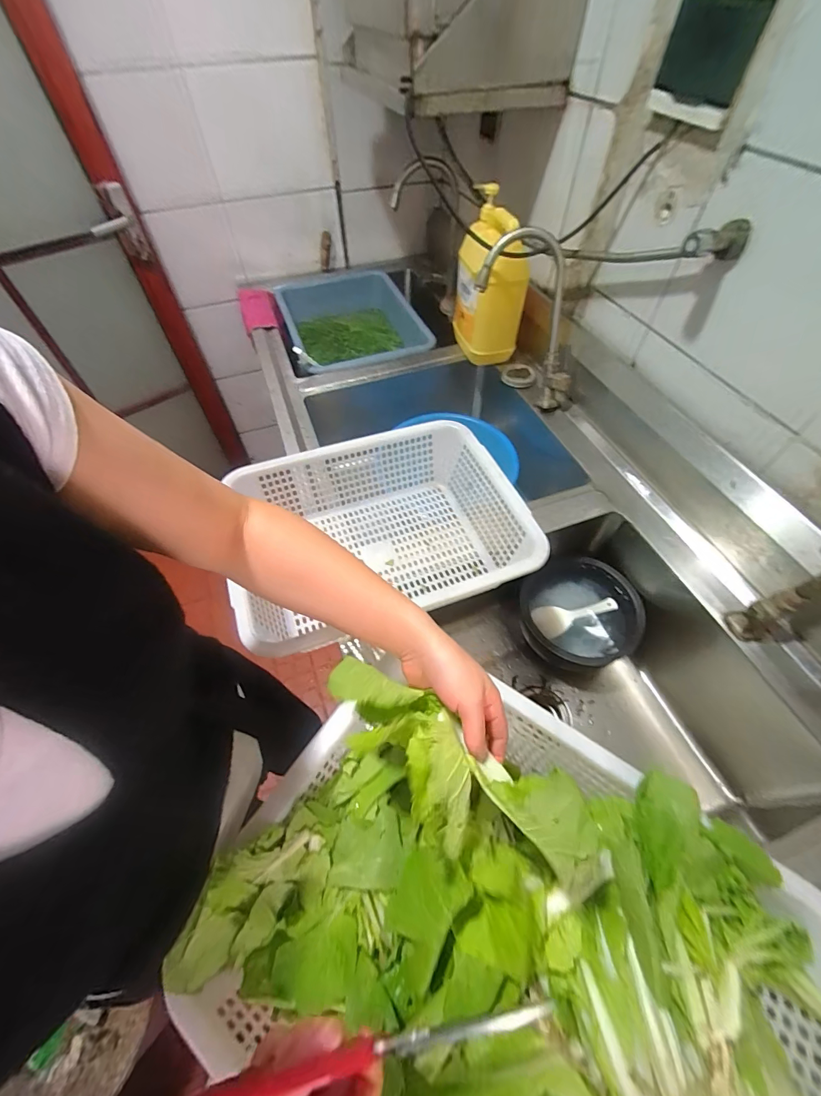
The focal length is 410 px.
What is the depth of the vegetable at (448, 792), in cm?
33.4
